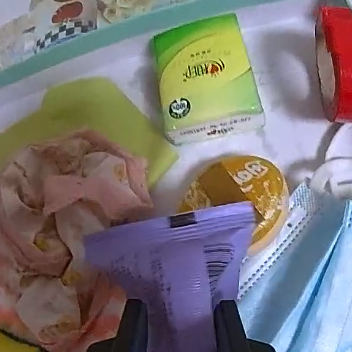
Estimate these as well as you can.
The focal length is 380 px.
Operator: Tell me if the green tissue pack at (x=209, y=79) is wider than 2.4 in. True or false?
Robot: false
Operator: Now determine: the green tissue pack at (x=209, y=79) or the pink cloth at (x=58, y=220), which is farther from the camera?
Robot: the green tissue pack
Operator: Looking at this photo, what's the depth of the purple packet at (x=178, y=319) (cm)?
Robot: ~11.4 cm
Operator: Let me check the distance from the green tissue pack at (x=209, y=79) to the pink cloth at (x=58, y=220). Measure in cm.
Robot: ~9.6 cm
